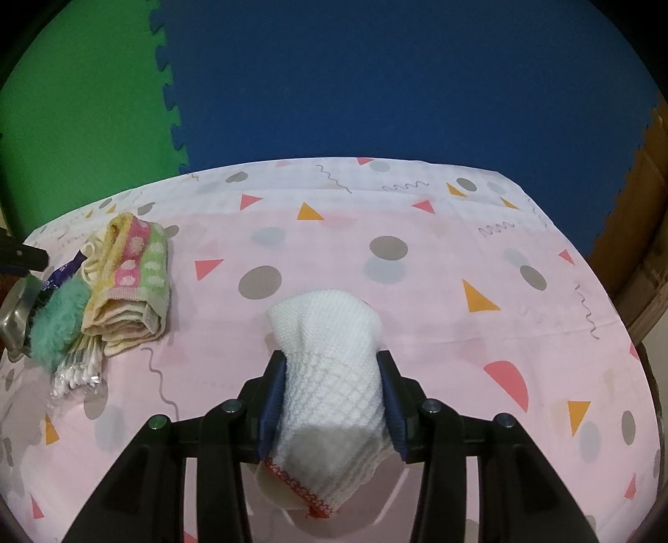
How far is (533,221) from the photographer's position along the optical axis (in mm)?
248

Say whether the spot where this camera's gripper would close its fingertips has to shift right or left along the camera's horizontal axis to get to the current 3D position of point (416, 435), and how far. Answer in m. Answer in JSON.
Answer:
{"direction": "right", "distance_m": 0.025}

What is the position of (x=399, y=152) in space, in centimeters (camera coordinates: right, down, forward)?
(10.5, -20.2, 33.2)

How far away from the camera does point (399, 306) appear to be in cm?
16.0

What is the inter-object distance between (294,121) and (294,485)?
38.3 centimetres

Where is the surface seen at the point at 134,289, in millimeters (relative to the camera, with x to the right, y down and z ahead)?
(-122, 0, 127)

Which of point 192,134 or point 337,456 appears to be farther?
point 192,134

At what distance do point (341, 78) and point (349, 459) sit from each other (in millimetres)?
385

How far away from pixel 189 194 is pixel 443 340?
0.325 m

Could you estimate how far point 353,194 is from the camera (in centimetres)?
26.2

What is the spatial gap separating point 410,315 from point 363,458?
3.87 inches

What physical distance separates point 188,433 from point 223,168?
0.360 meters

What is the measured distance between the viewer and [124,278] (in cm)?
13.7

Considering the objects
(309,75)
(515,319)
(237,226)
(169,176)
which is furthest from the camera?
(169,176)

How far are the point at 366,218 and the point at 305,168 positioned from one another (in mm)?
138

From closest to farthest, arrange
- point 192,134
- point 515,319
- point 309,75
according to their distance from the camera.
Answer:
point 515,319
point 309,75
point 192,134

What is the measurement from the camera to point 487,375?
0.123 meters

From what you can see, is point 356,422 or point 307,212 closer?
point 356,422

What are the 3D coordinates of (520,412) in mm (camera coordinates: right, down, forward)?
(110, 71, 104)

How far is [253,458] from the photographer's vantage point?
0.061 meters

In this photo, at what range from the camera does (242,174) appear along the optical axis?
30.5 cm

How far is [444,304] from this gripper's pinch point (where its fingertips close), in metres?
0.087

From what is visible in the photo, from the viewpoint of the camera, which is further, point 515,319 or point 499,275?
point 499,275

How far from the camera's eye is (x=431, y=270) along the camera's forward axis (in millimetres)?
183

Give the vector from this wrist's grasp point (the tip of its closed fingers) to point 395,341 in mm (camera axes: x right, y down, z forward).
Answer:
(37, -6, 13)

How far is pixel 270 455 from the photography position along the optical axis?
0.245ft

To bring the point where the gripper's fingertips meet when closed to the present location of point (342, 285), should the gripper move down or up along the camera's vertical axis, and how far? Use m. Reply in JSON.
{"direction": "up", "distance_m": 0.039}
